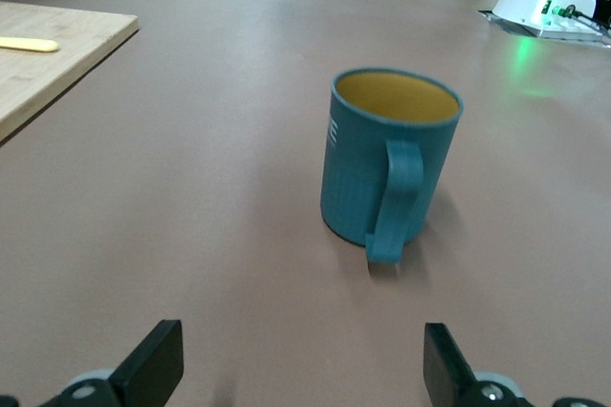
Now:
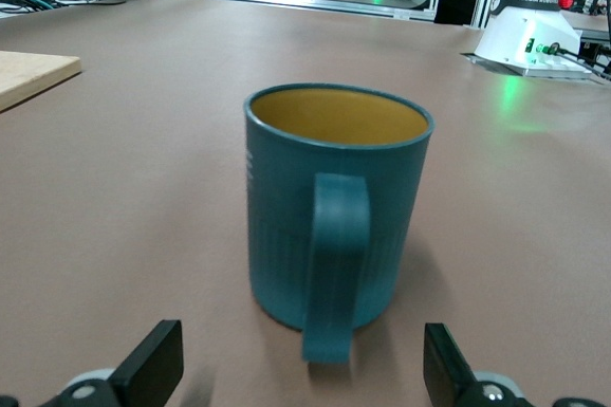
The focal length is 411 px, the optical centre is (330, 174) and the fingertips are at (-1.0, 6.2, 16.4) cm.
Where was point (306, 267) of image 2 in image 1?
[371, 203]
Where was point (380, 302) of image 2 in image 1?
[416, 228]
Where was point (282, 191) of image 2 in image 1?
[359, 151]
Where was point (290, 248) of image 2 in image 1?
[361, 190]
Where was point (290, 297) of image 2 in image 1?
[356, 223]
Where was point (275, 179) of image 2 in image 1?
[354, 142]
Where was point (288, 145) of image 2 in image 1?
[365, 120]
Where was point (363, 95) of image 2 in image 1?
[410, 79]
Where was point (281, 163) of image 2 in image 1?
[360, 132]
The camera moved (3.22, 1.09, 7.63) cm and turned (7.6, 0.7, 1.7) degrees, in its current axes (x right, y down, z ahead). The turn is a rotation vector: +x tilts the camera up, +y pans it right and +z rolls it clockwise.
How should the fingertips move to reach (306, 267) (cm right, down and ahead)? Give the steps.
Same point in image 1: (371, 203)
Lens distortion: small
Without the rotation = (371, 203) rotated by (-7.6, -0.7, -1.7) degrees = (368, 257)
Parallax in x = 368 − 306 = 62 px
Pixels from centre = 368 − 330 = 38 px
Depth = (focal length × move right − pixels from centre × move ahead) / parallax = (411 × 3.22 − 38 × 7.63) / 62 = (1323.42 − 289.94) / 62 = 1033.48 / 62 = 16.7 cm
Right of the camera = (x − centre x) × depth / focal length = (306 − 330) × 16.7 / 411 = -1.0 cm
Down from the camera = (y − centre y) × depth / focal length = (267 − 174) × 16.7 / 411 = 3.8 cm
From the fingertips = (right, down, depth) − fingertips = (-1.0, 3.8, 16.7) − (-1.0, 6.2, 16.4) = (0.0, -2.4, 0.3) cm
If I closed now, would that point be between the fingertips? no
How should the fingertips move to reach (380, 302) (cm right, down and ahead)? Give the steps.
Same point in image 1: (416, 228)
Lens distortion: small
Without the rotation = (416, 228) rotated by (-7.6, -0.7, -1.7) degrees = (415, 282)
Parallax in x = 415 − 380 = 35 px
Pixels from centre = 415 − 330 = 85 px
Depth = (focal length × move right − pixels from centre × move ahead) / parallax = (411 × 3.22 − 85 × 7.63) / 35 = (1323.42 − 648.55) / 35 = 674.87 / 35 = 19.3 cm
Right of the camera = (x − centre x) × depth / focal length = (380 − 330) × 19.3 / 411 = 2.3 cm
Down from the camera = (y − centre y) × depth / focal length = (302 − 174) × 19.3 / 411 = 6.0 cm
From the fingertips = (right, down, depth) − fingertips = (2.3, 6.0, 19.3) − (-1.0, 6.2, 16.4) = (3.3, -0.2, 2.9) cm
If I closed now, would that point be between the fingertips? no
